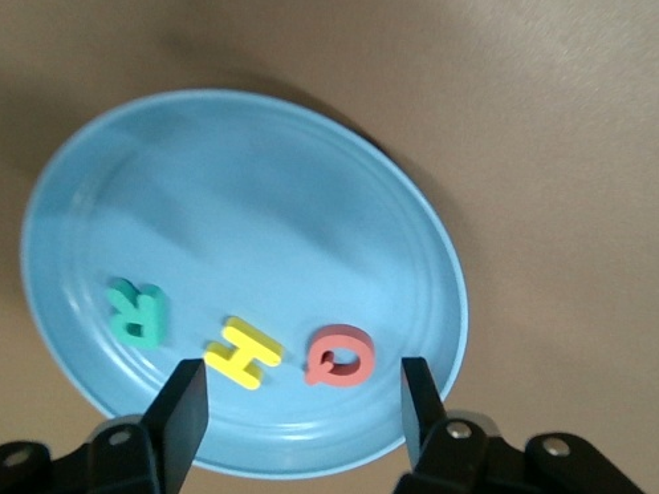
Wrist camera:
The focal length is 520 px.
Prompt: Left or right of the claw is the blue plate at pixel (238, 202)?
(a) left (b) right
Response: a

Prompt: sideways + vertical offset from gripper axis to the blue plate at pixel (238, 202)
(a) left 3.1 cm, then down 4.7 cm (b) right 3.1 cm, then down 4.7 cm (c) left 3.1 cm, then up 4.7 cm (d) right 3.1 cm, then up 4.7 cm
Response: c

